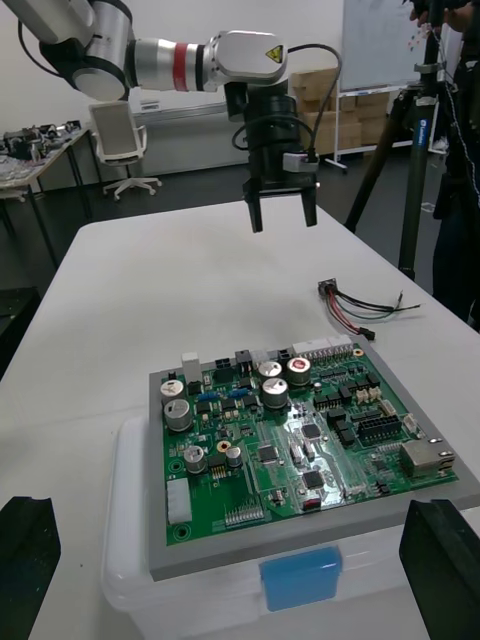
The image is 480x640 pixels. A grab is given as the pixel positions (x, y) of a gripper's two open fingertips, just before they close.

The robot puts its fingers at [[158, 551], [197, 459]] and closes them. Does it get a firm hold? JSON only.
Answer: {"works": false, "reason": "blocked"}

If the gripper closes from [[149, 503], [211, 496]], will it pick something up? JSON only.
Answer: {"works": true}

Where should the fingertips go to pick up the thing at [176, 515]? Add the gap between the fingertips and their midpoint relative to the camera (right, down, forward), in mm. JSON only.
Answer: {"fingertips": [[150, 509], [210, 497]], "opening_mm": 35, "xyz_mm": [-32, 106, 228]}

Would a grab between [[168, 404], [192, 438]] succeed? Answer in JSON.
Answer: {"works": false, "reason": "blocked"}

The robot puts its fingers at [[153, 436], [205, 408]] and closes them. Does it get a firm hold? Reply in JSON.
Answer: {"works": true}

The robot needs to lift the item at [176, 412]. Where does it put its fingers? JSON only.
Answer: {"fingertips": [[152, 428], [206, 413]]}

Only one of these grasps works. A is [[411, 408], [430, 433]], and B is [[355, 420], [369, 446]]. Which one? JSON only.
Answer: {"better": "B", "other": "misses"}

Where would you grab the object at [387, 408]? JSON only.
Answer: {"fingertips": [[341, 439], [414, 411]]}

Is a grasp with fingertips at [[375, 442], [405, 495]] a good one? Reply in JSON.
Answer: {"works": false, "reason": "slips"}

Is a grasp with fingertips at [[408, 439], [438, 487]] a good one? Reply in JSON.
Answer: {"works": true}

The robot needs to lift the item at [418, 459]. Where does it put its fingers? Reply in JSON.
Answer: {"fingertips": [[410, 437], [441, 490]]}

